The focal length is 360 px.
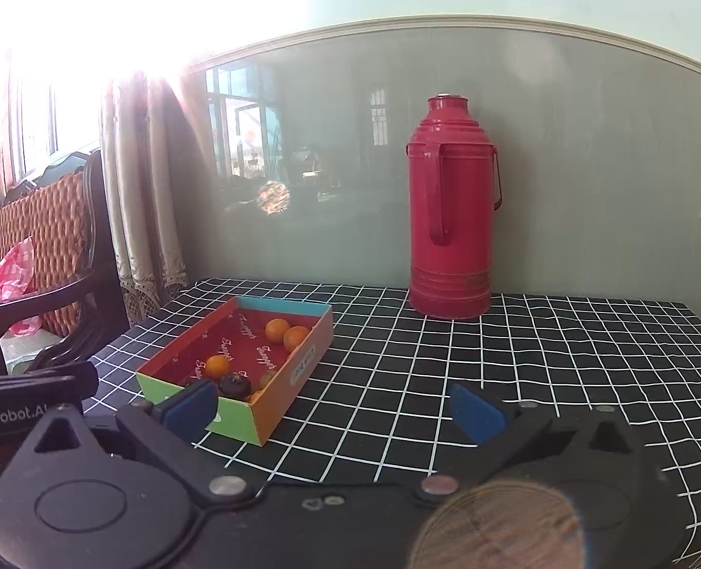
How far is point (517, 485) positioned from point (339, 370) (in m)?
0.407

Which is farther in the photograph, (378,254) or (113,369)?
(378,254)

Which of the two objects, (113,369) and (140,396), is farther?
(113,369)

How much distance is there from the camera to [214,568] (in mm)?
34

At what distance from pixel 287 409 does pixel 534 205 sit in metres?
0.549

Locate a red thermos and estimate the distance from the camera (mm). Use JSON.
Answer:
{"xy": [449, 211], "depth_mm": 507}

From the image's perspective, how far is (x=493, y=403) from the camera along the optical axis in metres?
0.096

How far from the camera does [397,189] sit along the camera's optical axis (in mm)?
669

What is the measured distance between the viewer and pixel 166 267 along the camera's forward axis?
77.5 cm

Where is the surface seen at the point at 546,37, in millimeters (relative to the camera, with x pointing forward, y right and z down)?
(480, 371, -466)

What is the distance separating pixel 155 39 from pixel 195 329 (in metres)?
0.799

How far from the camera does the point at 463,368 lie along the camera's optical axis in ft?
1.424

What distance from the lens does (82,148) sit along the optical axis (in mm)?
832

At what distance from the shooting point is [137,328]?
572mm

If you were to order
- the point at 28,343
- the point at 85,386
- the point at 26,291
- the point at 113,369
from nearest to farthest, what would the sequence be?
1. the point at 85,386
2. the point at 113,369
3. the point at 28,343
4. the point at 26,291

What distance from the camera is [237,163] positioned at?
2.449 ft

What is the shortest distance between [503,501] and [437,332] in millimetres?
490

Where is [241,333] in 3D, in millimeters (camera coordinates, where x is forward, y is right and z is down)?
(545, -171, 77)
